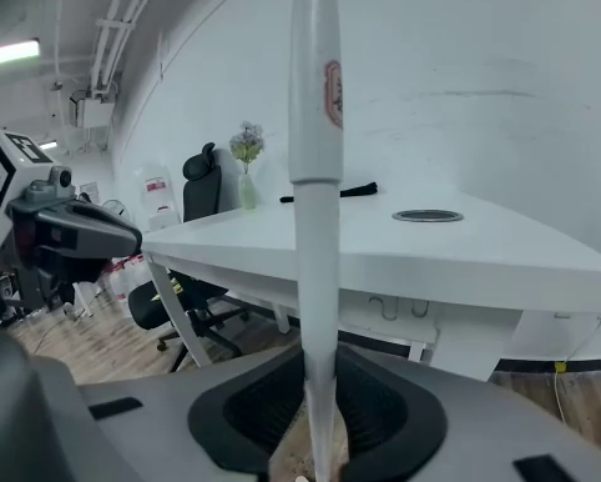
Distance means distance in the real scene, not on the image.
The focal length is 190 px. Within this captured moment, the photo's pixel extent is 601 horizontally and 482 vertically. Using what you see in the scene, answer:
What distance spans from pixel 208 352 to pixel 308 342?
1.236 meters

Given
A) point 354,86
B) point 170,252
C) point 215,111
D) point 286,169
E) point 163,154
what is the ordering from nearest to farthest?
1. point 170,252
2. point 354,86
3. point 286,169
4. point 215,111
5. point 163,154

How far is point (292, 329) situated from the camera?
1104 mm

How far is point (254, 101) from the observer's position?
31.74 inches

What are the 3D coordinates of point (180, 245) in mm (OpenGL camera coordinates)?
(-156, -4, -228)

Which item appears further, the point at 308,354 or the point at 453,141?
the point at 453,141

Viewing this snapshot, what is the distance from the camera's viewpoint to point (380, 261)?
0.281 ft

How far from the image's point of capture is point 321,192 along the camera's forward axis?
0.271 feet

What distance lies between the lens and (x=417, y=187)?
21.24 inches

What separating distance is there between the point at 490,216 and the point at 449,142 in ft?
1.602

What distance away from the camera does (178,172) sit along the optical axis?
56.53 inches

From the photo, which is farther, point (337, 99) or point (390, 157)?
point (390, 157)

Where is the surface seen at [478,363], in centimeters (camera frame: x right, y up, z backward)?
(11.6, -8.0, -7.7)

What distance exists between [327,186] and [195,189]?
126.7 centimetres

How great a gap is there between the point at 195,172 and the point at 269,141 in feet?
1.914

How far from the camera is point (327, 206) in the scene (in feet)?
0.273

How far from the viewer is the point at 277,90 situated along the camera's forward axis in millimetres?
723
